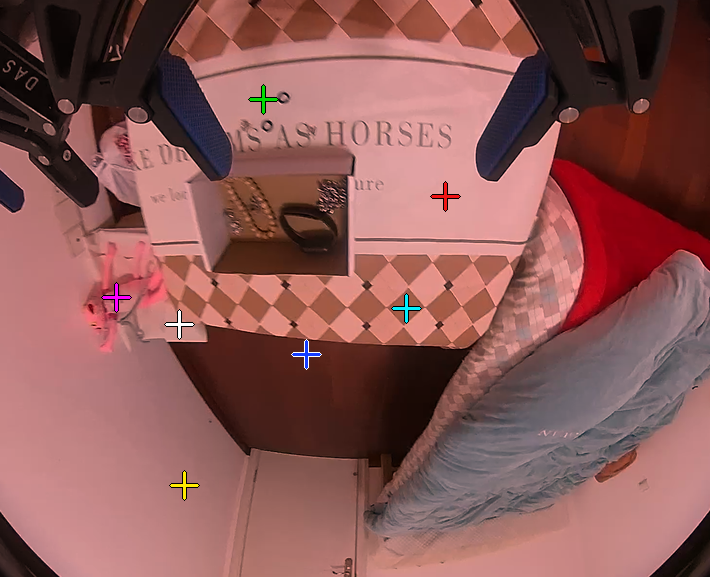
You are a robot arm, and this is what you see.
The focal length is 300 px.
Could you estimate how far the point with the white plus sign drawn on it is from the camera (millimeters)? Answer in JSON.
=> {"value_mm": 861}
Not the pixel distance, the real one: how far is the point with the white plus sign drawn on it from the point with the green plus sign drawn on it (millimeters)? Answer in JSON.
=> {"value_mm": 826}
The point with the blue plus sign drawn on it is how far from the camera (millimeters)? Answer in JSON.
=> {"value_mm": 1267}
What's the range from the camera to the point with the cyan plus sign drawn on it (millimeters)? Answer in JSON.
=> {"value_mm": 461}
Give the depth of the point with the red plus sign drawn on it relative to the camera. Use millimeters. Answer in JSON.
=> {"value_mm": 342}
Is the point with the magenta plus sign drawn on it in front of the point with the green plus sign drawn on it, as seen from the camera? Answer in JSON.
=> {"value": false}
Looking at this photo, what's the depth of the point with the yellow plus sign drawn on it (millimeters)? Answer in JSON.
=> {"value_mm": 1103}
